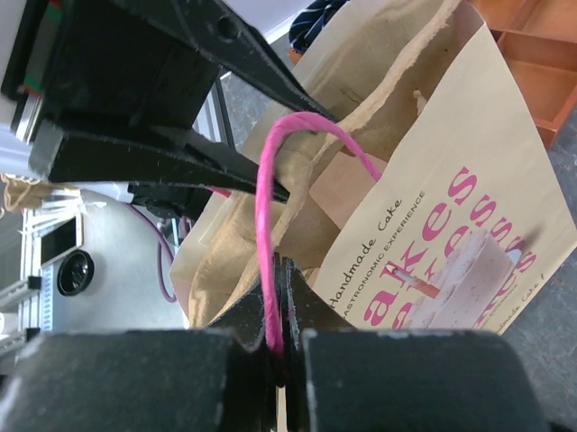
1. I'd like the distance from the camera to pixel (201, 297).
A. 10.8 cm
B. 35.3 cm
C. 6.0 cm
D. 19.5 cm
D
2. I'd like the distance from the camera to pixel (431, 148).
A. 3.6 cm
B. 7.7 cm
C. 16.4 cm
C
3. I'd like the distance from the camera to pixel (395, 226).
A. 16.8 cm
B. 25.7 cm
A
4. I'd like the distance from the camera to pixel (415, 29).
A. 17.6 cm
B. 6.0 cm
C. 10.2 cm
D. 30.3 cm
A
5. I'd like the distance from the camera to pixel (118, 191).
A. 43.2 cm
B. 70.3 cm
A
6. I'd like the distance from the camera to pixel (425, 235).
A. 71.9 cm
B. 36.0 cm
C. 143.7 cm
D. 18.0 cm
D
